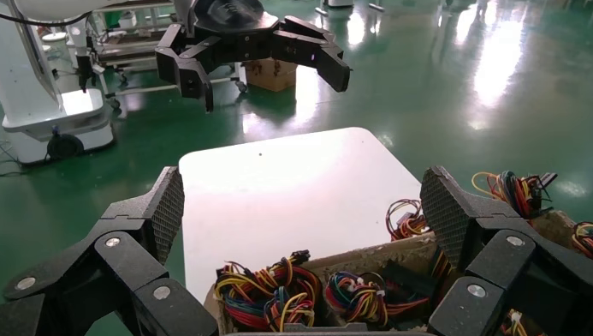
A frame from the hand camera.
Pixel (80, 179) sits 2.09m from the camera.
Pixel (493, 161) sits 2.26m from the camera.
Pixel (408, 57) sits 3.80m from the camera.
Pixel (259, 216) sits 0.81m from the camera.
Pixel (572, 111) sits 2.82m from the camera.
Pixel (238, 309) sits 0.32m from the camera.
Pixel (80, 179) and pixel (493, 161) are 2.42m apart.
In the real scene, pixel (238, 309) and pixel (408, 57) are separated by 3.88m, point to point.
